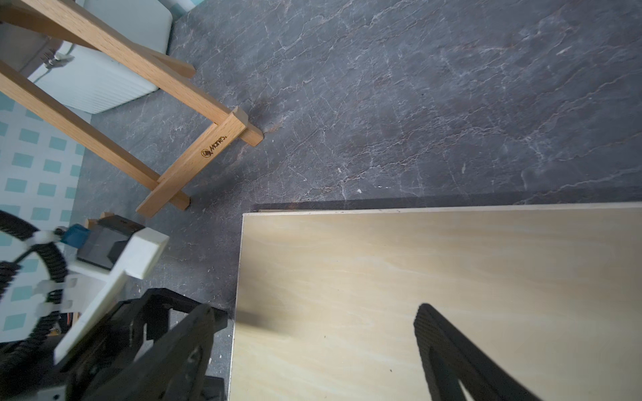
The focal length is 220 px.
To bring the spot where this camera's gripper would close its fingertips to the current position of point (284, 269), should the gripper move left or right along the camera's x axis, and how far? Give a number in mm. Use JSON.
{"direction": "left", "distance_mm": 35}

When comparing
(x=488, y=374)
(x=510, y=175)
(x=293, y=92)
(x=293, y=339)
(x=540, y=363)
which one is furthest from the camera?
(x=293, y=92)

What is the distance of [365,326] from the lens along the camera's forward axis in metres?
0.199

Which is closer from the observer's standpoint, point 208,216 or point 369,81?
point 369,81

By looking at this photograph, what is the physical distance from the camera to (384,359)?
7.38 inches

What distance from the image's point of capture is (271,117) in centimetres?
31.5

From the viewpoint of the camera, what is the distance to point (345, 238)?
22.5 cm

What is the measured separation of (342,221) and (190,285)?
0.824 feet

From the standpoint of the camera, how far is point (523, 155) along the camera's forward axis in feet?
0.571

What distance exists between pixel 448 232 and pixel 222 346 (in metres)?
0.283

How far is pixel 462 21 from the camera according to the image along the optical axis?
0.702 ft

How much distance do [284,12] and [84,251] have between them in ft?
1.218

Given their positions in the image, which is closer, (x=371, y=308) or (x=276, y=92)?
(x=371, y=308)

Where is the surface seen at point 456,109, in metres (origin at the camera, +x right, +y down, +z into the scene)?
(0.127, -0.073, 0.203)

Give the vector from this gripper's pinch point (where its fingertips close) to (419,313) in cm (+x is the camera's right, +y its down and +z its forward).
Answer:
(4.6, -0.1, 0.5)

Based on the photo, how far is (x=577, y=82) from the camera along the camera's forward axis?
16.6cm

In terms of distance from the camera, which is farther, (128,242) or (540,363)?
(128,242)

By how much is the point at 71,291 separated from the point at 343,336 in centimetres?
22.4

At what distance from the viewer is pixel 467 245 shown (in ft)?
0.578

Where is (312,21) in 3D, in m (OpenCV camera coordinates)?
(-0.005, -0.226, 0.312)

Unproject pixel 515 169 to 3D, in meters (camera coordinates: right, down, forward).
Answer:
(0.156, -0.018, 0.175)

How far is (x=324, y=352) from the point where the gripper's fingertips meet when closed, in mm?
146

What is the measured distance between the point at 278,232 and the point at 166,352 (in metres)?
0.196

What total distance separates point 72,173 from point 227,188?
64.1cm

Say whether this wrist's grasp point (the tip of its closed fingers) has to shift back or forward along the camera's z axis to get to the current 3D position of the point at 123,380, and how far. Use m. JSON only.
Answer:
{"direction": "back", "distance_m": 0.035}

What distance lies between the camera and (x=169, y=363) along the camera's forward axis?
0.227ft

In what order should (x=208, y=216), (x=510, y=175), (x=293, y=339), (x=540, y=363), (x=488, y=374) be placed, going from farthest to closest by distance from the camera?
(x=208, y=216), (x=293, y=339), (x=510, y=175), (x=540, y=363), (x=488, y=374)
